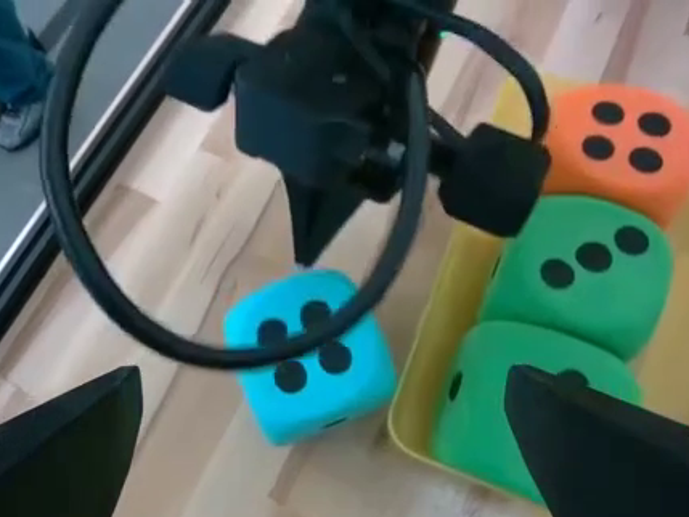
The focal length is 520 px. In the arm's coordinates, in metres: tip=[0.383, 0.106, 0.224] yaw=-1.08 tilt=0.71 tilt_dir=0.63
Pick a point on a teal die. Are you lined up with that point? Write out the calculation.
Teal die: pixel (323, 387)
Spot straight below the gripper: (342, 454)
Gap right in the image ≈ -0.007 m
Gap up in the image ≈ 0.029 m
Image right, in the arm's axes = (cos(yaw), sin(yaw)) = (cos(-1.08), sin(-1.08)) = (0.471, -0.882)
Image up, in the arm's axes = (-sin(yaw), cos(yaw)) = (0.882, 0.471)
Move = gap right · image right + gap up · image up = -0.007 · (0.471, -0.882) + 0.029 · (0.882, 0.471) = (0.022, 0.020) m
New position = tip + move = (0.383, 0.106) + (0.022, 0.020) = (0.405, 0.126) m
Length of the move = √(0.022² + 0.020²) = 0.030 m
Lined up (within 0.02 m)? 0.030 ≥ 0.02, so no
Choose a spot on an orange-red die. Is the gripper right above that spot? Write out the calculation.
Orange-red die: pixel (622, 137)
Spot straight below the gripper: (342, 454)
Gap right in the image ≈ 0.165 m
Gap up in the image ≈ 0.162 m
Image right, in the arm's axes = (cos(yaw), sin(yaw)) = (cos(-1.08), sin(-1.08)) = (0.471, -0.882)
Image up, in the arm's axes = (-sin(yaw), cos(yaw)) = (0.882, 0.471)
Move = gap right · image right + gap up · image up = 0.165 · (0.471, -0.882) + 0.162 · (0.882, 0.471) = (0.221, -0.069) m
New position = tip + move = (0.383, 0.106) + (0.221, -0.069) = (0.604, 0.037) m
Length of the move = √(0.221² + (-0.069)²) = 0.232 m
Lined up (within 0.02 m)? 0.232 ≥ 0.02, so no
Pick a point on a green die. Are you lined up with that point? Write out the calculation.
Green die: pixel (583, 273)
Spot straight below the gripper: (342, 454)
Gap right in the image ≈ 0.129 m
Gap up in the image ≈ 0.083 m
Image right, in the arm's axes = (cos(yaw), sin(yaw)) = (cos(-1.08), sin(-1.08)) = (0.471, -0.882)
Image up, in the arm's axes = (-sin(yaw), cos(yaw)) = (0.882, 0.471)
Move = gap right · image right + gap up · image up = 0.129 · (0.471, -0.882) + 0.083 · (0.882, 0.471) = (0.134, -0.075) m
New position = tip + move = (0.383, 0.106) + (0.134, -0.075) = (0.517, 0.031) m
Length of the move = √(0.134² + (-0.075)²) = 0.154 m
Lined up (within 0.02 m)? 0.154 ≥ 0.02, so no
